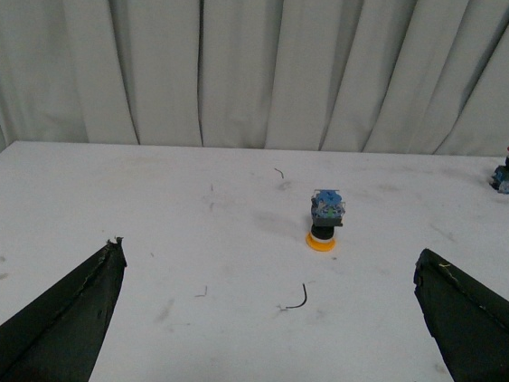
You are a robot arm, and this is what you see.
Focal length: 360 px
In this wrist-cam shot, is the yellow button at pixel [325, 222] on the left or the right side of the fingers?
I'm going with right.
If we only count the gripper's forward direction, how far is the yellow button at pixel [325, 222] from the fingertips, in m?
0.275 m forward.
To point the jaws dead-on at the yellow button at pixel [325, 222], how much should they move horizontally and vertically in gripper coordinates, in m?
Shift 0.105 m right and 0.208 m down.
